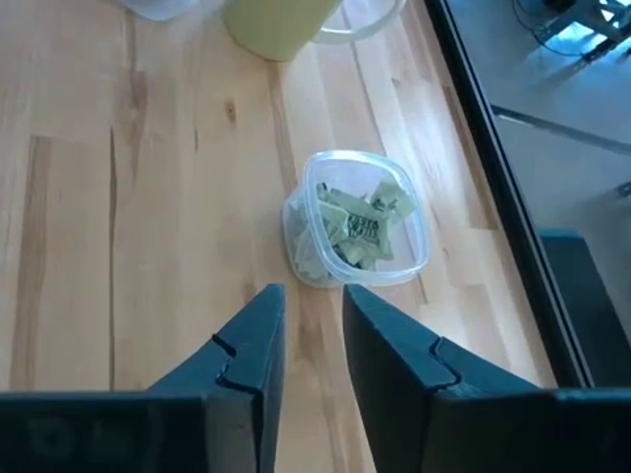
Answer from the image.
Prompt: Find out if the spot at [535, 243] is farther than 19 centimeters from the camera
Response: Yes

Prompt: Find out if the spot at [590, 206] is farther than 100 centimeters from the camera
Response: Yes

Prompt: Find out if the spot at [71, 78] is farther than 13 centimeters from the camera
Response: Yes

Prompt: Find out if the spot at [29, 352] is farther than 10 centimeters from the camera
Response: Yes

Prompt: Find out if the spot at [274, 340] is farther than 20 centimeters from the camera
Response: No

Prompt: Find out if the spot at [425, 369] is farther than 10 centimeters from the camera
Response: No

